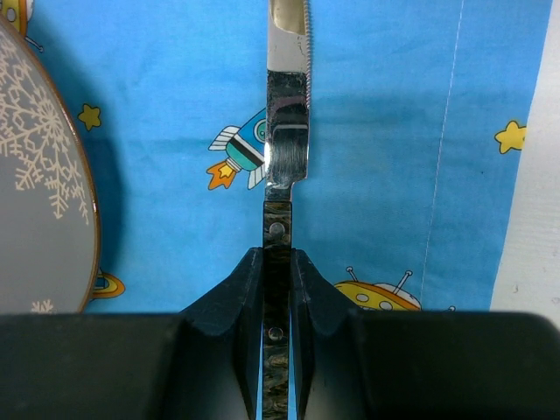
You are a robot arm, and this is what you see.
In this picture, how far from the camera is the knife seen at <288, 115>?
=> Maybe 135 mm.
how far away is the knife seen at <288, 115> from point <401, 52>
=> 49 mm or so.
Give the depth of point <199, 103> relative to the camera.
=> 151 mm, roughly.
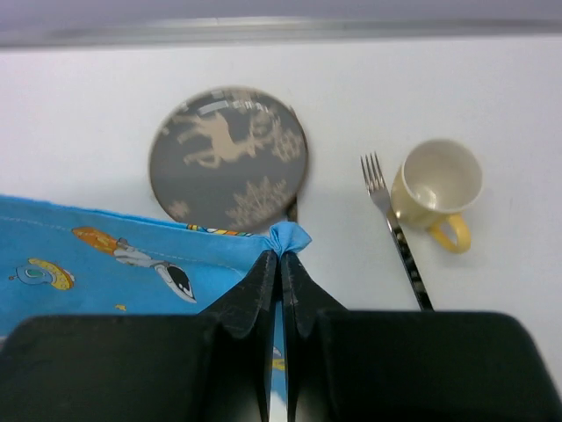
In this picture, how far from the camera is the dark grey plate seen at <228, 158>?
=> Maybe 472 mm.
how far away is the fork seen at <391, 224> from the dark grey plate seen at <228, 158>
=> 229 mm or so.
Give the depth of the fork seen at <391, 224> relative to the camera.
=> 426 mm, roughly.
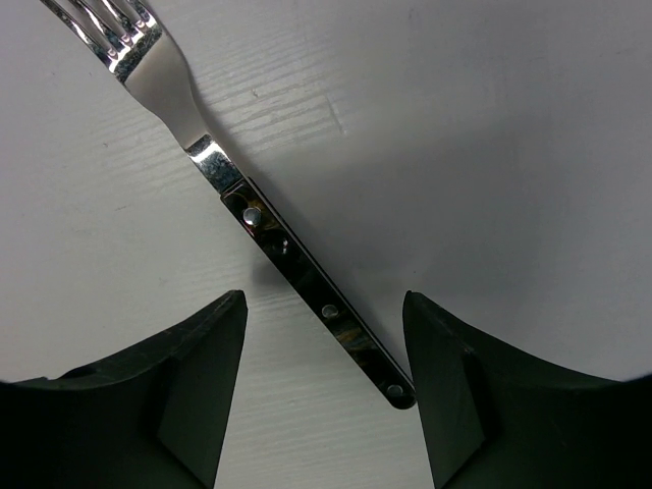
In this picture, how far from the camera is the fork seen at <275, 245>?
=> Maybe 143 mm.
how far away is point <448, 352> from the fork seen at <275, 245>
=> 73 mm or so.
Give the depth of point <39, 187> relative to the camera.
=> 152 mm, roughly.
